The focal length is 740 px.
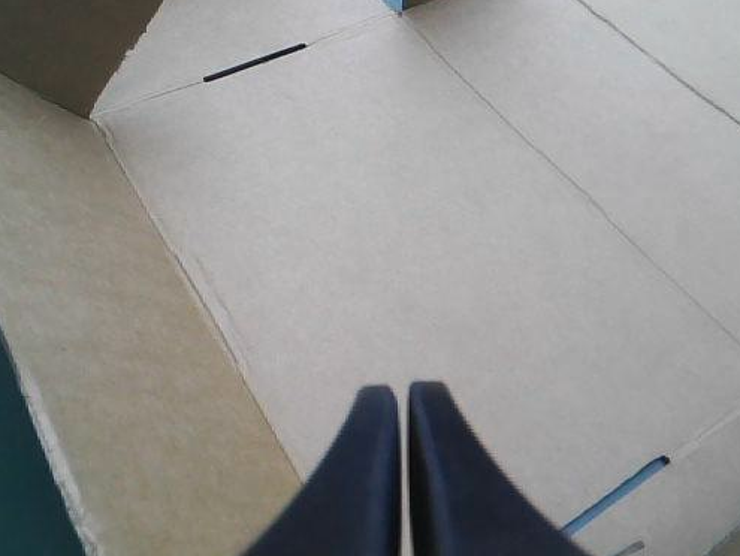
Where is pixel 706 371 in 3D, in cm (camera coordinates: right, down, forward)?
(13.5, 3.7, 29.6)

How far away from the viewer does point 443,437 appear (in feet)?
0.318

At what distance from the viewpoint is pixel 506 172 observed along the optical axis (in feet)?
1.174

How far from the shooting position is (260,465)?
0.857ft

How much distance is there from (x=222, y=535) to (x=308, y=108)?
232 mm

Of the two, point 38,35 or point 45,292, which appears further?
point 38,35

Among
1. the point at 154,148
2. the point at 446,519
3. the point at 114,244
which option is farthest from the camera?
the point at 154,148

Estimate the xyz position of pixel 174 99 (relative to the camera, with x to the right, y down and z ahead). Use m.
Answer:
(-0.101, -0.093, 0.385)

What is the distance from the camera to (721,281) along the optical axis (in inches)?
12.67

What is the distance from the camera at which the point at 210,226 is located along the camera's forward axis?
0.336 metres

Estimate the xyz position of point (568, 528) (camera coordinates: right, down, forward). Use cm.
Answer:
(6.9, 8.7, 26.0)

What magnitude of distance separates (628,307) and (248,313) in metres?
0.161

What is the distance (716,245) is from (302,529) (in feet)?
1.004

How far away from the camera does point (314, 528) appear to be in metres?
0.079

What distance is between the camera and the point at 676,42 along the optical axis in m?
0.421

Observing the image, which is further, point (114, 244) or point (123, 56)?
point (123, 56)

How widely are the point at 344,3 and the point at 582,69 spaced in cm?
14.5

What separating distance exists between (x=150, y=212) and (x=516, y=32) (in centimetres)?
23.3

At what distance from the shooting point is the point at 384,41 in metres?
0.417

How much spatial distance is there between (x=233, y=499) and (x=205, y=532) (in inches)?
0.96

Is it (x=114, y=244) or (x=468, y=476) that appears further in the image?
(x=114, y=244)

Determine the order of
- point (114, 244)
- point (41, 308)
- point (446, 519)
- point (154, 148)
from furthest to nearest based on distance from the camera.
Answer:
point (154, 148)
point (114, 244)
point (41, 308)
point (446, 519)

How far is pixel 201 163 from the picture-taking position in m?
0.359
